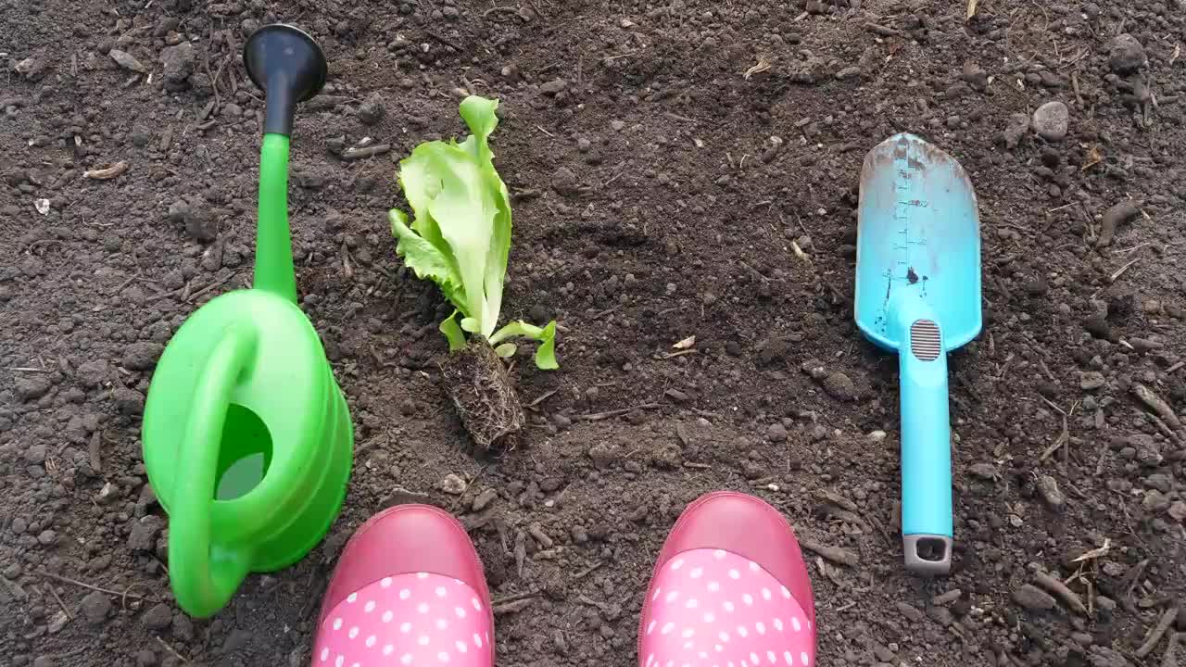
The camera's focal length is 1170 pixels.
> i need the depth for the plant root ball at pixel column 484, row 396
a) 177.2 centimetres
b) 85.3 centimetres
b
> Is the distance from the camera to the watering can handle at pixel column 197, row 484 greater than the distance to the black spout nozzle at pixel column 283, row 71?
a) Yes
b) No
b
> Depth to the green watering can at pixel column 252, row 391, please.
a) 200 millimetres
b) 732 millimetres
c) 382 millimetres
b
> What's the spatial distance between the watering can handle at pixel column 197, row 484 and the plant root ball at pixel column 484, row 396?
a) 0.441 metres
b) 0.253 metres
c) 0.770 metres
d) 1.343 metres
b
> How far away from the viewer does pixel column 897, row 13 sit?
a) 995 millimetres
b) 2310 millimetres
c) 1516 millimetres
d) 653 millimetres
a
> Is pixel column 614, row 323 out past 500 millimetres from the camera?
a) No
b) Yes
b
